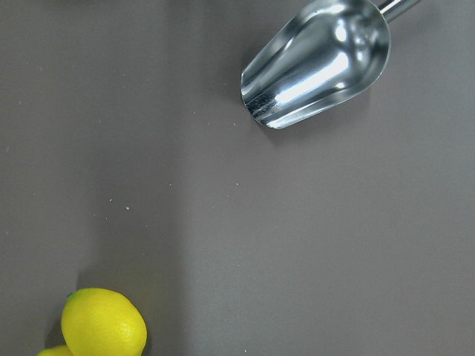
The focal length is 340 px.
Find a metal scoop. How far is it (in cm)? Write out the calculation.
Pixel: (329, 53)
Edge pixels: (294, 17), (366, 88)
Span in pixels = √((366 - 294)² + (88 - 17)²) = 101 px
Actual span ≈ 9.5 cm
Depth = focal length × actual span / span in pixels = 340 × 9.5 / 101 = 32.0 cm
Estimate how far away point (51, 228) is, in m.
0.36
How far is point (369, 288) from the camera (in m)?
0.37
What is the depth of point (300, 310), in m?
0.37
